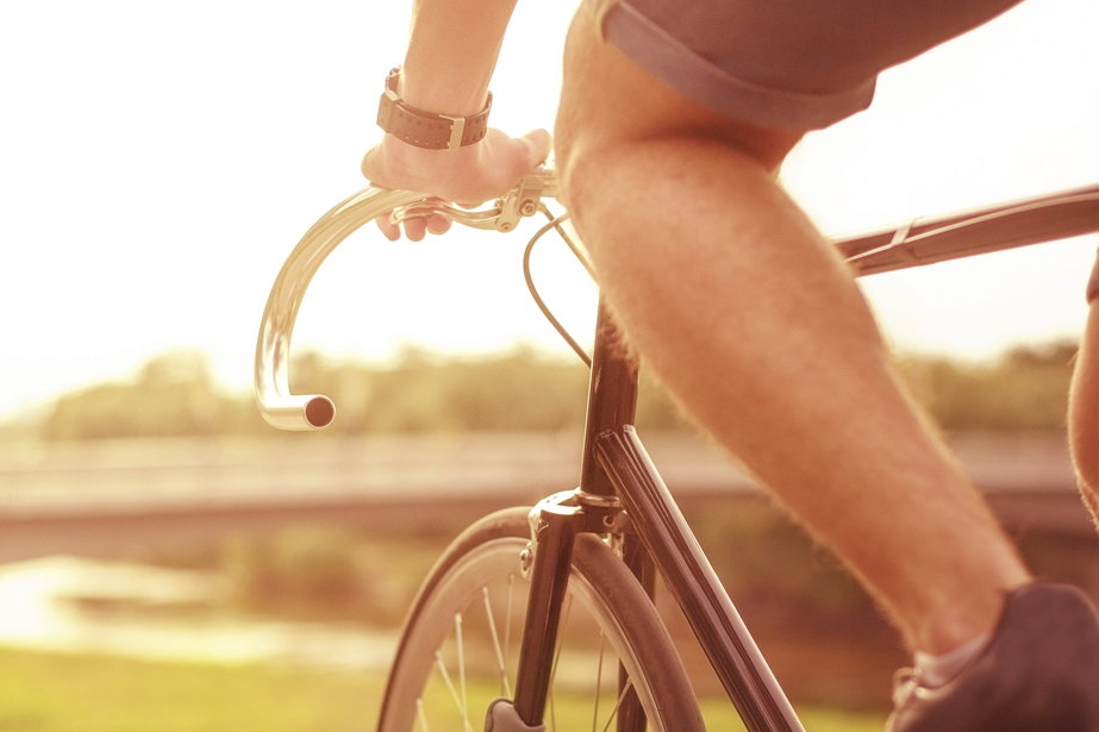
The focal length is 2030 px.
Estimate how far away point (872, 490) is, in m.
1.12
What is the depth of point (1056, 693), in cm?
106.4
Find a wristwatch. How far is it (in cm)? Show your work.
Pixel: (426, 120)
Edges: (379, 106), (484, 137)
Apparent size = √((484 - 379)² + (137 - 106)²) = 109 px
True size ≈ 8.3 cm
Distance = focal length · true size / apparent size = 2030 · 8.3 / 109 = 154.6 cm
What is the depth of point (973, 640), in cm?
109.0
